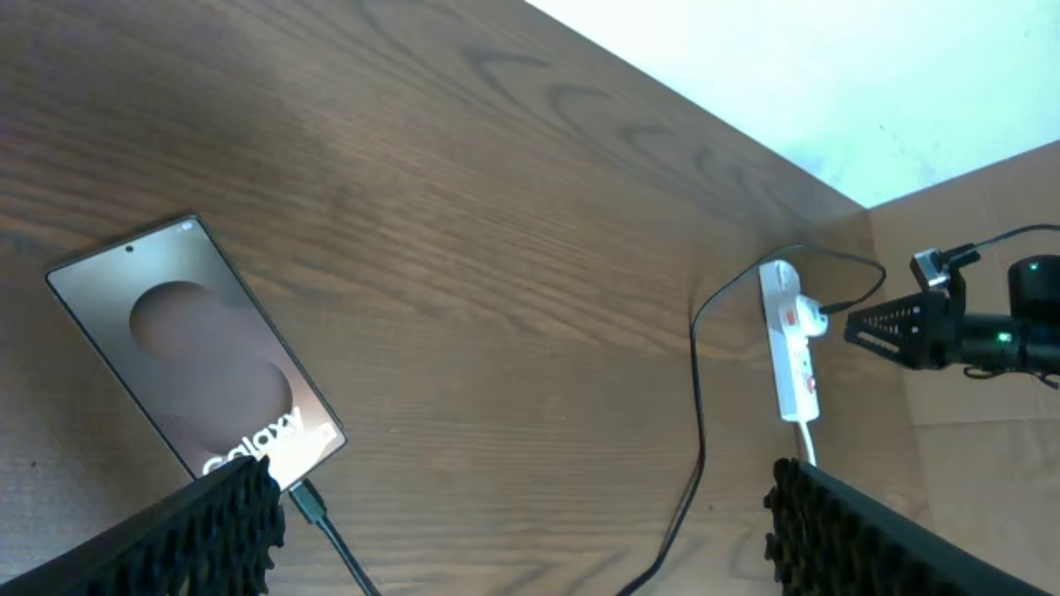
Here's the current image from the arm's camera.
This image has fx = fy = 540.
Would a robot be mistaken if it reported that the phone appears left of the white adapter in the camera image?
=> no
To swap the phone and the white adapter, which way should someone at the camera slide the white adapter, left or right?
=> left
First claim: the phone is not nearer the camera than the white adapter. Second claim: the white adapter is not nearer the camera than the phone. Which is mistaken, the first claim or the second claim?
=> the first claim
